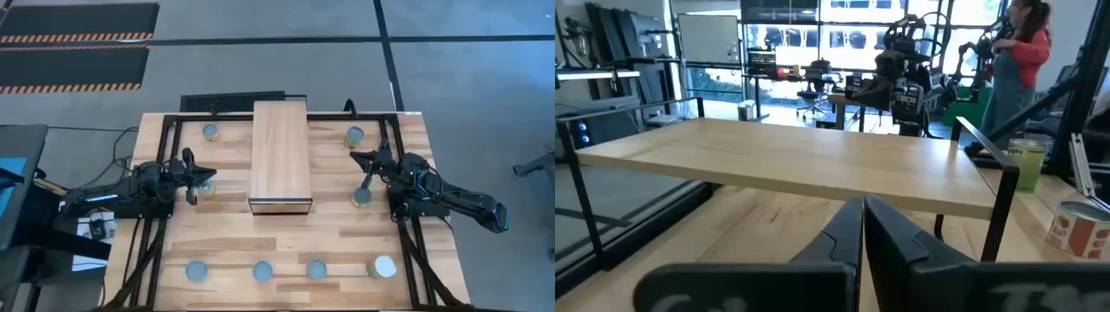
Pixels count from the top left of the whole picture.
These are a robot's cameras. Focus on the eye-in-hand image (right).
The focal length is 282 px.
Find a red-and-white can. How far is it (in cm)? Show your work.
Location: (1080, 230)
Edge pixels: (1069, 252), (1091, 205)
Span in the image = sqrt((1091 - 1069)^2 + (252 - 205)^2) = 52 px
Real span: about 7.5 cm
Depth = focal length * real span / span in the image = 282 * 7.5 / 52 = 40.7 cm
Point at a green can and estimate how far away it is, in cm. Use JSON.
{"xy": [1028, 165], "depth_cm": 54.3}
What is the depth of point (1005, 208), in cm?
19.6
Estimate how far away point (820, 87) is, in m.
3.539
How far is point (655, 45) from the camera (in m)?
3.381
